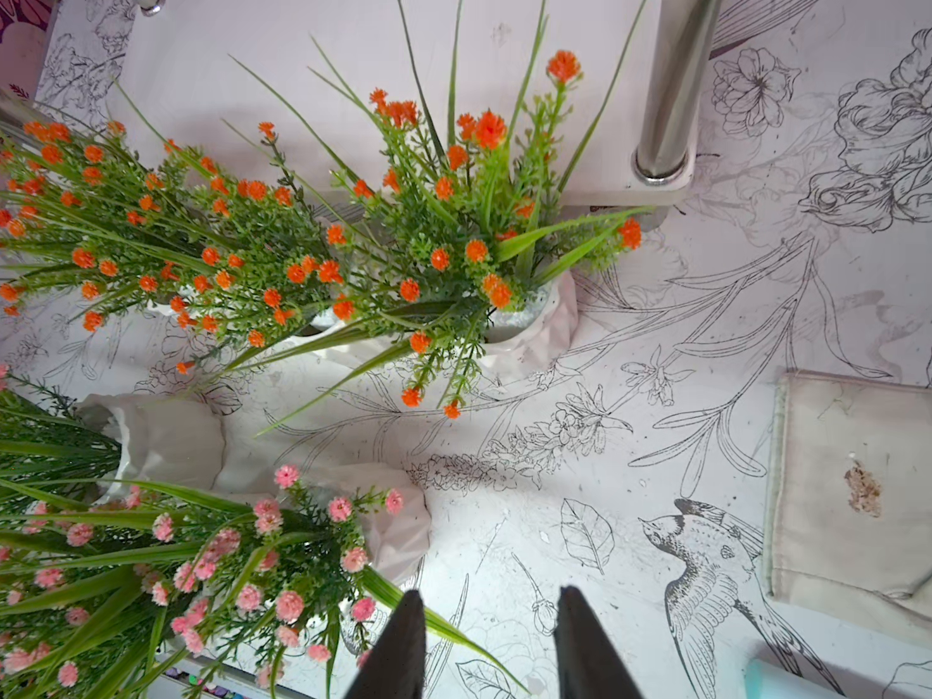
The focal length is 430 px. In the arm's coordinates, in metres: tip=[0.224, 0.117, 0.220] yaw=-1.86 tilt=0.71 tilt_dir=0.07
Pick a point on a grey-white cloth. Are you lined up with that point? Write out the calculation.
Grey-white cloth: pixel (919, 501)
Going straight down, the gripper lands at: (578, 511)
Gap right in the image ≈ 0.190 m
Gap up in the image ≈ 0.013 m
Image right, in the arm's axes = (cos(yaw), sin(yaw)) = (cos(-1.86), sin(-1.86)) = (-0.285, -0.958)
Image up, in the arm's axes = (-sin(yaw), cos(yaw)) = (0.958, -0.285)
Move = gap right * image right + gap up * image up = 0.190 * (-0.285, -0.958) + 0.013 * (0.958, -0.285) = (-0.042, -0.186) m
Goal = tip + move = (0.224, 0.117) + (-0.042, -0.186) = (0.182, -0.069) m
Distance to move = sqrt((-0.042)^2 + (-0.186)^2) = 0.191 m
Lined up (within 0.02 m)? 0.191 >= 0.02, so no
